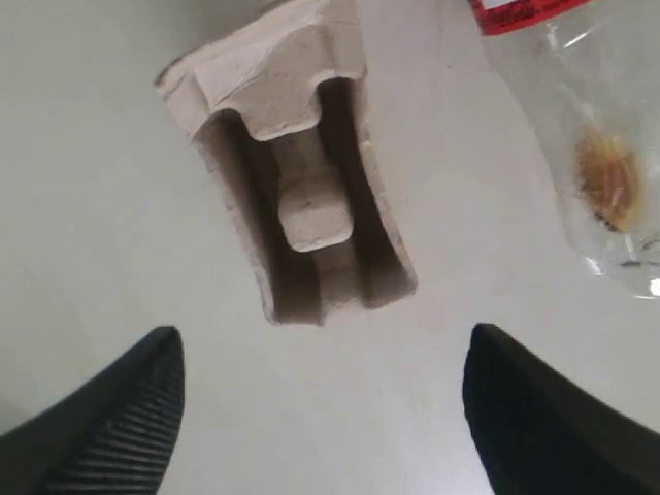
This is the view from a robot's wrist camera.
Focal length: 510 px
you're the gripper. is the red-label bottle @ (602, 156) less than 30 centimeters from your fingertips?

Yep.

